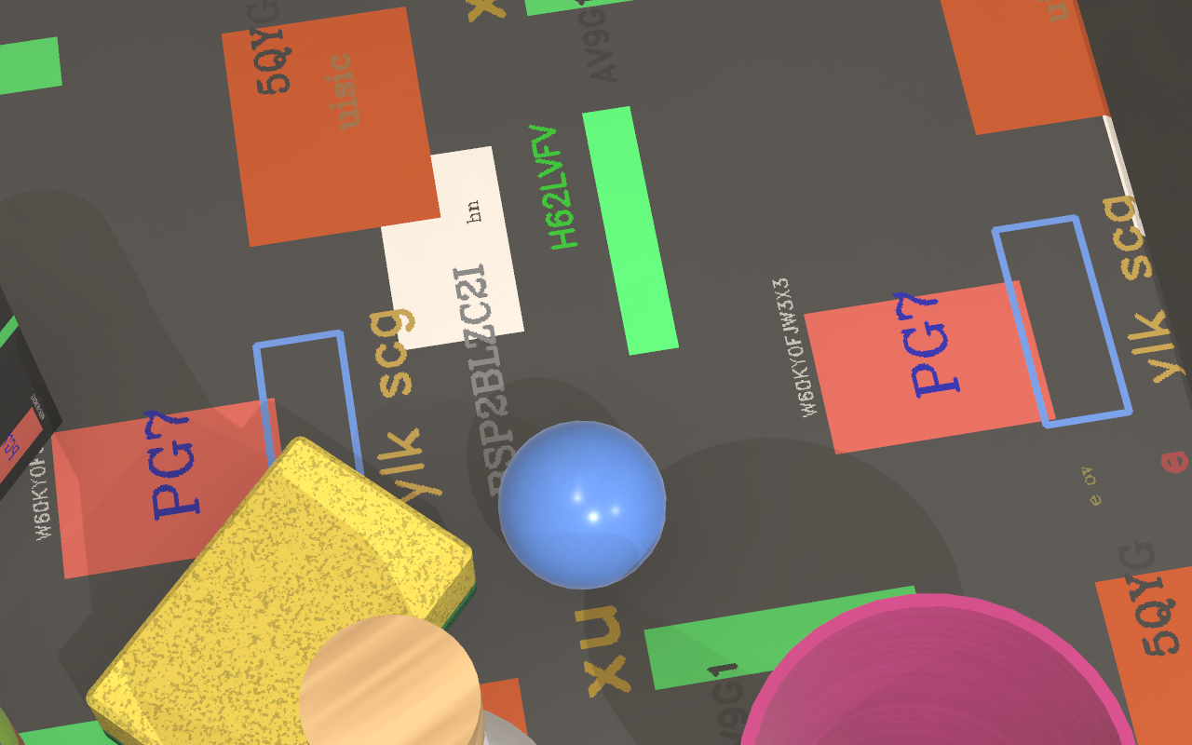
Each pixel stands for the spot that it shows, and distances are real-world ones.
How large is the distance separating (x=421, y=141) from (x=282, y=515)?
13.1cm

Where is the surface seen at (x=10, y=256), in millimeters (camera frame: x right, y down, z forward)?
(-161, -32, 738)

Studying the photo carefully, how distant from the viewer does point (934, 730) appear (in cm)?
64.2

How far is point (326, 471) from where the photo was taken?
68.0 centimetres

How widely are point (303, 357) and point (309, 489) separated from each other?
5.9cm

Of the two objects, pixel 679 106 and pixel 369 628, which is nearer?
pixel 369 628

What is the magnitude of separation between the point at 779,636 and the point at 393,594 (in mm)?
102

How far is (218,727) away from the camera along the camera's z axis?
0.652 m

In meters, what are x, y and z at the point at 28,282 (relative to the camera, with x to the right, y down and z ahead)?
(-0.155, -0.025, 0.735)

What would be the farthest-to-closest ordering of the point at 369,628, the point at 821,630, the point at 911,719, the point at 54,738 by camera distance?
1. the point at 54,738
2. the point at 911,719
3. the point at 821,630
4. the point at 369,628

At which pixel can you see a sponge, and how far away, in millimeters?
[277,605], 665 millimeters

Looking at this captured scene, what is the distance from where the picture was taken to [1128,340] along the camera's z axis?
72.6 cm

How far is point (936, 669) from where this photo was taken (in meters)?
0.615

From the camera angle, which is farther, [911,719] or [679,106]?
[679,106]

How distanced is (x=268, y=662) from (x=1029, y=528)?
0.659ft

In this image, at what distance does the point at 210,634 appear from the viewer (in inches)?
26.05

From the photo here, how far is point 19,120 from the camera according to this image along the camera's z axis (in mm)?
756

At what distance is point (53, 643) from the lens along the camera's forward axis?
692 millimetres
